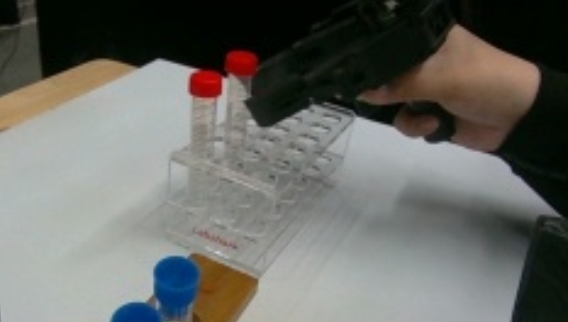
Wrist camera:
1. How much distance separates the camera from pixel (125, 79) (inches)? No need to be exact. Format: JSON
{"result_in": 25}
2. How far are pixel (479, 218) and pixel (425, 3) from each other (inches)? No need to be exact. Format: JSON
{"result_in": 9}
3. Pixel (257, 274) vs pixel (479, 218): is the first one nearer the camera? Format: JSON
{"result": true}
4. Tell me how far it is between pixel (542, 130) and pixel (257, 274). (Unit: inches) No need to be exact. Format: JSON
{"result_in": 8}
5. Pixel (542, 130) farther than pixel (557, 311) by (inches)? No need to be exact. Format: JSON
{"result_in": 12}
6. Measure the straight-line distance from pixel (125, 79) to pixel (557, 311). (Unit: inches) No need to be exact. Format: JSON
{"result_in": 24}
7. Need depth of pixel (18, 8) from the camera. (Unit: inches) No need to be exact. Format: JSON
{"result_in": 101}
